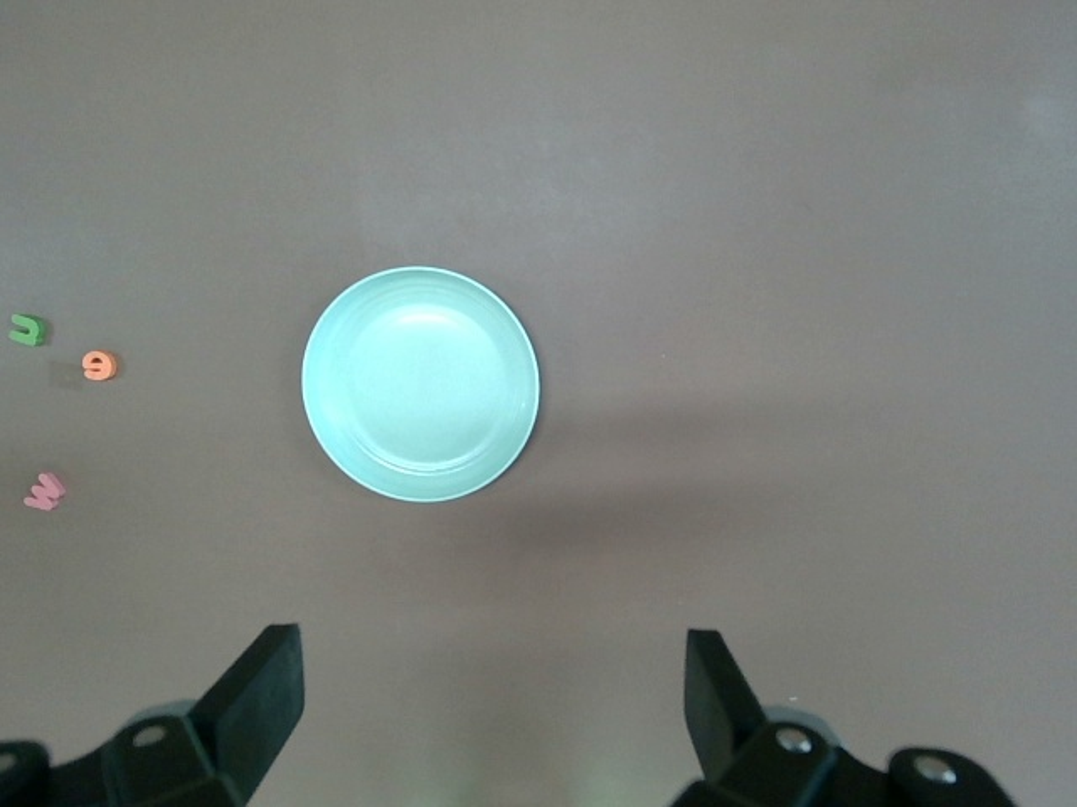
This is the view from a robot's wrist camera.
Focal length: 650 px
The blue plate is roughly 19.7 cm across.
